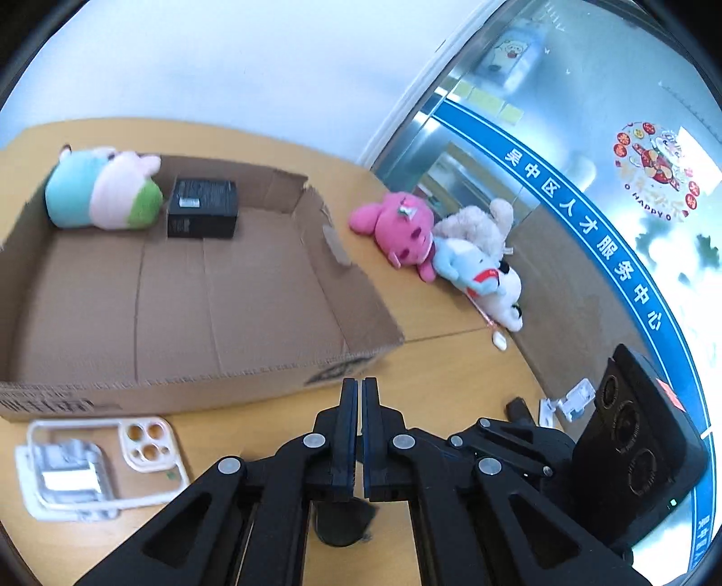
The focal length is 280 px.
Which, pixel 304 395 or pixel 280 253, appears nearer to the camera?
pixel 304 395

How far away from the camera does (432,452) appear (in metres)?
0.071

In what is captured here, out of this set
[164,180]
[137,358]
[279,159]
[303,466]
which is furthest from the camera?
[279,159]

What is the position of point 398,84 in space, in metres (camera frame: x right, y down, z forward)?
(0.134, -0.826, 0.748)

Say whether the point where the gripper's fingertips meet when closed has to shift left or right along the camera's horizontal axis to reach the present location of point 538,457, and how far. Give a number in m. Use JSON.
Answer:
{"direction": "right", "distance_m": 0.108}

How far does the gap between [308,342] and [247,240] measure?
18.3 centimetres

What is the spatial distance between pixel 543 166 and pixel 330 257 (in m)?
0.706

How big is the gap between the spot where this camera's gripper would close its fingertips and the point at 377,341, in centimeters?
19.5

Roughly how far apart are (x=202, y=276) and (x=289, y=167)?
49.1cm

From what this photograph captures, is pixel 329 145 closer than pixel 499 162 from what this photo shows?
No

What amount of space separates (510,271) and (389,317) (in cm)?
47.8

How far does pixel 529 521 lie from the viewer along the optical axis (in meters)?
0.044

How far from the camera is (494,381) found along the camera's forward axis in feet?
1.698

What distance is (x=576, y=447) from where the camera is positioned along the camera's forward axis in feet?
0.375

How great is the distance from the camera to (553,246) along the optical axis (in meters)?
0.621

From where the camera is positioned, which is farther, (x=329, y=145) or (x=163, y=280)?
(x=329, y=145)

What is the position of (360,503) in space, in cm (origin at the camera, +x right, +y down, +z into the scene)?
(-0.1, 18.4, 22.2)

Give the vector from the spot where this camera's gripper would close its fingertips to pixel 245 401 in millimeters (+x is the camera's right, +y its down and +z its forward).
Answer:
(-108, 49, 103)

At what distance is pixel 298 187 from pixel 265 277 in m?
0.202

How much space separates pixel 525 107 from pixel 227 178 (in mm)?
896

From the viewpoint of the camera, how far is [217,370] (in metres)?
0.242

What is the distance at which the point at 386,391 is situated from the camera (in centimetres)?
35.5

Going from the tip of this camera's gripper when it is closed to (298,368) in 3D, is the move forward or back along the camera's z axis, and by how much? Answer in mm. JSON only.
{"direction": "forward", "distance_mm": 77}

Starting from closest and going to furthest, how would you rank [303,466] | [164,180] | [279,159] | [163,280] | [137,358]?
1. [303,466]
2. [137,358]
3. [163,280]
4. [164,180]
5. [279,159]

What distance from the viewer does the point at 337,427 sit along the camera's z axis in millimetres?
91

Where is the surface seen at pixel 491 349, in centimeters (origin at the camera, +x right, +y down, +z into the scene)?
(30.7, 8.7, 59.8)

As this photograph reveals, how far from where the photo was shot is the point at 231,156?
0.531 m
